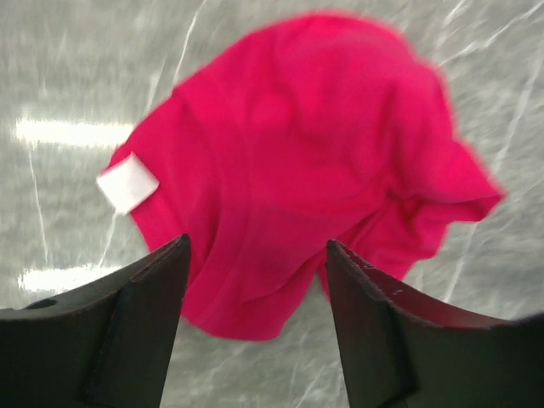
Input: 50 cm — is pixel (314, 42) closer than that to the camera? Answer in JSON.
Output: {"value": true}
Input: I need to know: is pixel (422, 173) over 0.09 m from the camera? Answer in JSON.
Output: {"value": true}
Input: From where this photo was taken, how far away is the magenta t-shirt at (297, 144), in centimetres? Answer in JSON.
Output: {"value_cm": 22.2}
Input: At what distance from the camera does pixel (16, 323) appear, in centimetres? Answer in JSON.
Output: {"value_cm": 4.9}
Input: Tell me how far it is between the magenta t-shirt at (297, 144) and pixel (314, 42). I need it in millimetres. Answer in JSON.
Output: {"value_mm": 64}
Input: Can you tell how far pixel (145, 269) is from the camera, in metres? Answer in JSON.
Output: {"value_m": 0.104}
